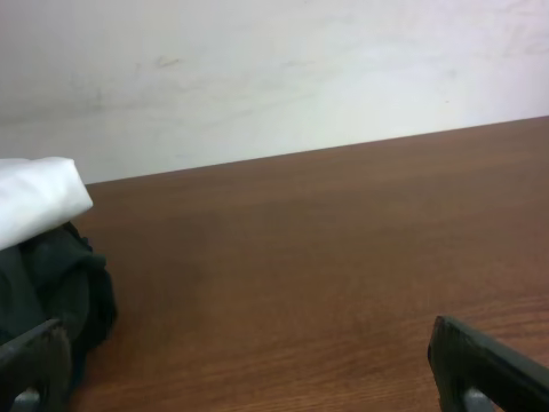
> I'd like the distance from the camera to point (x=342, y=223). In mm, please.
It's 444 mm away.
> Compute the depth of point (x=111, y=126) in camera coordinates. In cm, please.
I'd estimate 56.7 cm.
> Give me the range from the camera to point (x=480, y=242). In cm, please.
39.7 cm from the camera.
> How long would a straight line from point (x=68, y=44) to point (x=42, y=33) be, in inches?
The distance is about 1.3 in.
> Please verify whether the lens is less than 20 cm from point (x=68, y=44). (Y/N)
N
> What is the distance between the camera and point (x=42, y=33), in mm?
Close to 491 mm.
